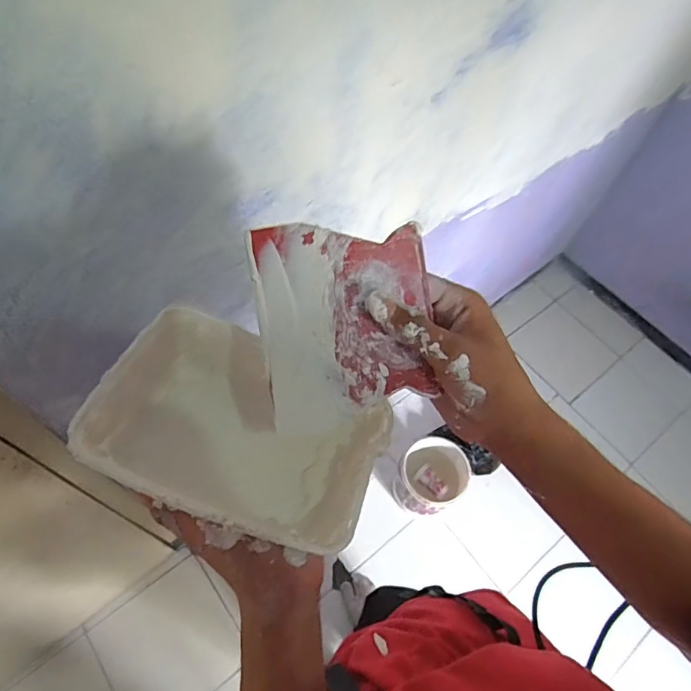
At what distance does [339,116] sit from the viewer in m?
0.527

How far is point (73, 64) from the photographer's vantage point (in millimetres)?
320

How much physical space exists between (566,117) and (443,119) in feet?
1.450

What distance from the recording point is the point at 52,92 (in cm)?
32.2

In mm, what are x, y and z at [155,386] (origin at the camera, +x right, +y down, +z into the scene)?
(-134, 29, 349)

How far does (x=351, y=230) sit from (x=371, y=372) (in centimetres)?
46.1

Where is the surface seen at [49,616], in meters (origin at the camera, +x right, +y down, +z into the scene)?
(-0.718, 0.656, 1.192)

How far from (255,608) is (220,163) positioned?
0.372 m

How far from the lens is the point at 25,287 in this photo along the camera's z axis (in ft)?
1.375

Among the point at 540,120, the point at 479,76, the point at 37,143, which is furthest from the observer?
the point at 540,120

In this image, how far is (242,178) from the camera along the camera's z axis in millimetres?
496

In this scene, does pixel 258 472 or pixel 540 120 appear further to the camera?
pixel 540 120

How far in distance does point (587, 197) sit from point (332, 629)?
161.3 cm

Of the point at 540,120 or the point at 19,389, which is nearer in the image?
the point at 19,389

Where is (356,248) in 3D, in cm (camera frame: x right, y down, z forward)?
(0.7, -5.8, 29.5)

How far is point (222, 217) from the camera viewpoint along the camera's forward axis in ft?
1.698

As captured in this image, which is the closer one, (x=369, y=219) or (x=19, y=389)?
(x=19, y=389)

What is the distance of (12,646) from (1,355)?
111.8 centimetres

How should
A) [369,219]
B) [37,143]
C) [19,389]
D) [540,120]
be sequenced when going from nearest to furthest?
[37,143] → [19,389] → [369,219] → [540,120]

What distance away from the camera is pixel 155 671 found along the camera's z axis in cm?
121.5

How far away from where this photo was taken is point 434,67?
565 mm

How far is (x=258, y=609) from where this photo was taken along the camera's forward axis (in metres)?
0.301

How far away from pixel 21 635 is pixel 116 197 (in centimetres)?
126.2
